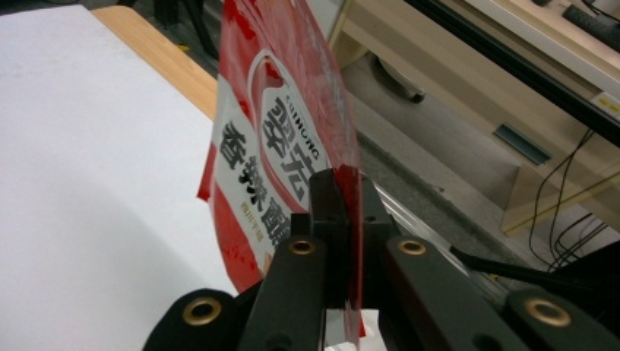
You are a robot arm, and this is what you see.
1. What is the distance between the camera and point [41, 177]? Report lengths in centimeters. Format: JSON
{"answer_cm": 36.8}
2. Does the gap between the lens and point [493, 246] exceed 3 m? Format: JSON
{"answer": false}
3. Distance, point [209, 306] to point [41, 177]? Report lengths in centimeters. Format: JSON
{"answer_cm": 42.9}
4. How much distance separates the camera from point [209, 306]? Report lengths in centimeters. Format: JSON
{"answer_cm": 5.8}
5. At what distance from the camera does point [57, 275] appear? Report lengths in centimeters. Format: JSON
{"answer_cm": 31.8}
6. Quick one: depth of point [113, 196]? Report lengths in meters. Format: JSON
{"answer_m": 0.382}
